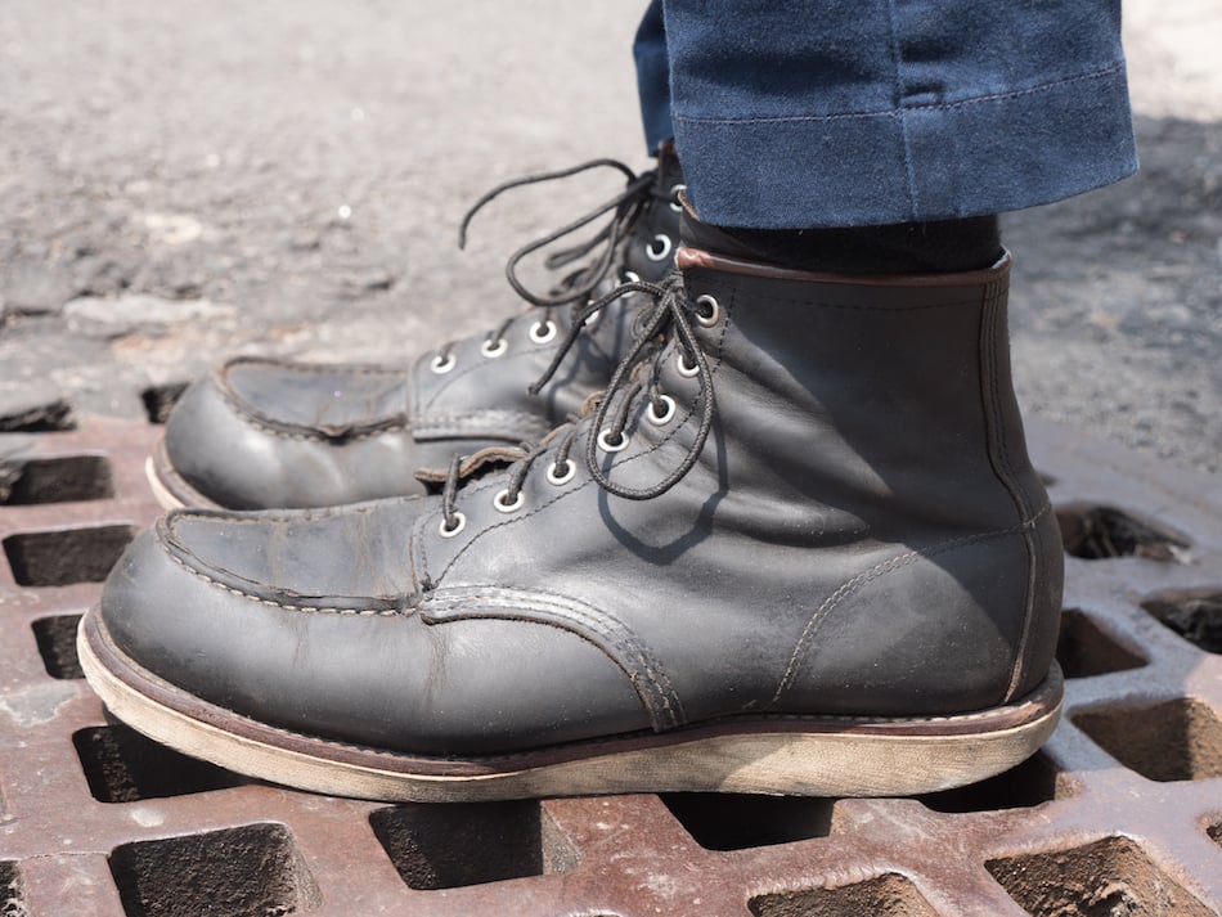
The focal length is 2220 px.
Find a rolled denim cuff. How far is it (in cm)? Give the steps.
Position in the image: (912, 157)
Endpoints: (688, 180), (1132, 134)
Size in pixels = √((1132 - 688)² + (180 - 134)²) = 446 px
True size ≈ 13.1 cm
Depth = focal length · true size / size in pixels = 2220 · 13.1 / 446 = 65.2 cm
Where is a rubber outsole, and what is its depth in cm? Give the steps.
Position in the image: (594, 763)
Endpoints: (93, 686), (1027, 755)
Size in pixels = √((1027 - 93)² + (755 - 686)²) = 937 px
True size ≈ 30.3 cm
Depth = focal length · true size / size in pixels = 2220 · 30.3 / 937 = 71.8 cm
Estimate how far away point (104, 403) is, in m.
1.020
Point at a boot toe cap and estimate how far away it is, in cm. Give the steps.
Position in the image: (277, 443)
Endpoints: (166, 430), (413, 455)
Size in pixels = √((413 - 166)² + (455 - 430)²) = 248 px
True size ≈ 9.7 cm
Depth = focal length · true size / size in pixels = 2220 · 9.7 / 248 = 86.8 cm
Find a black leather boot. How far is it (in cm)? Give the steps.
Position in the image: (650, 574)
Endpoints: (102, 697), (1043, 497)
Size in pixels = √((1043 - 102)² + (697 - 497)²) = 962 px
True size ≈ 30.8 cm
Depth = focal length · true size / size in pixels = 2220 · 30.8 / 962 = 71.1 cm
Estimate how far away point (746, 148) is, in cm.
65.8
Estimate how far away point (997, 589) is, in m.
0.711
